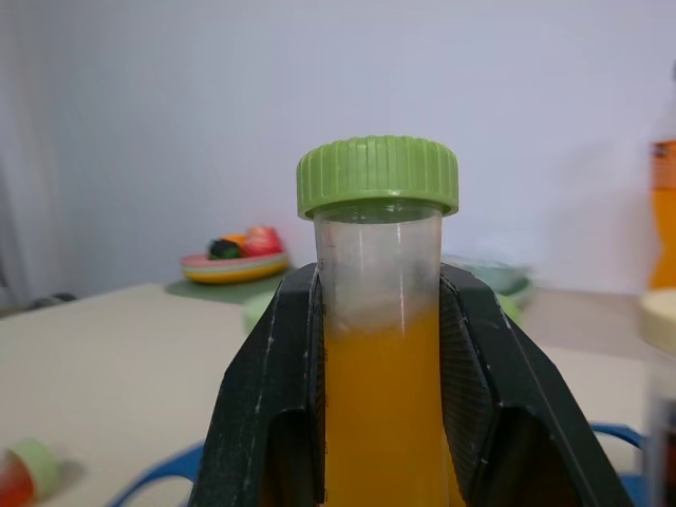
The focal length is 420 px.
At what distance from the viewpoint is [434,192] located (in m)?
0.076

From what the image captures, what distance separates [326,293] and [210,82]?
0.851 meters

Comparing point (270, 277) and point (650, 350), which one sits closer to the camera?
point (650, 350)

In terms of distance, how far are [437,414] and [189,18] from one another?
0.940 meters

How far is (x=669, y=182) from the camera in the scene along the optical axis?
38.1 centimetres

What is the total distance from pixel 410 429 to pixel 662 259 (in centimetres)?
44.8

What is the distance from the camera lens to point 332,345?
8.5 cm

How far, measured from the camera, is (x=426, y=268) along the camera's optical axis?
81mm

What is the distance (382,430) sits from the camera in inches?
3.19

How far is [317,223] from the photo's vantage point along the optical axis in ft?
0.279

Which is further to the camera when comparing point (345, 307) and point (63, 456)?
point (63, 456)

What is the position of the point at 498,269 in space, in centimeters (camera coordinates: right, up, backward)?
(18.9, -1.7, -47.0)

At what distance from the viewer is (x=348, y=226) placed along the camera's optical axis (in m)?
0.079

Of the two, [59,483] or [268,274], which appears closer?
[59,483]

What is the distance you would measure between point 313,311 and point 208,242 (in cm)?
88.8

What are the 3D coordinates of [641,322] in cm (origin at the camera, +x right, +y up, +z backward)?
(9.9, -2.1, -13.1)

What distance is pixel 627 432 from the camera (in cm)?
18.6

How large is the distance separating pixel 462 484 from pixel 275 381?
3.8 cm

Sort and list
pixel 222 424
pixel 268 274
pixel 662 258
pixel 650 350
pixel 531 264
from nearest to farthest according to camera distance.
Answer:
pixel 222 424, pixel 650 350, pixel 662 258, pixel 531 264, pixel 268 274

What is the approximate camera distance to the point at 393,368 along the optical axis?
80 mm

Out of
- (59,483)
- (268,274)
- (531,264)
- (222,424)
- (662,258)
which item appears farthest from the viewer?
(268,274)

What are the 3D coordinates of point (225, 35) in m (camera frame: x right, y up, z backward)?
(-0.198, 0.416, -0.785)
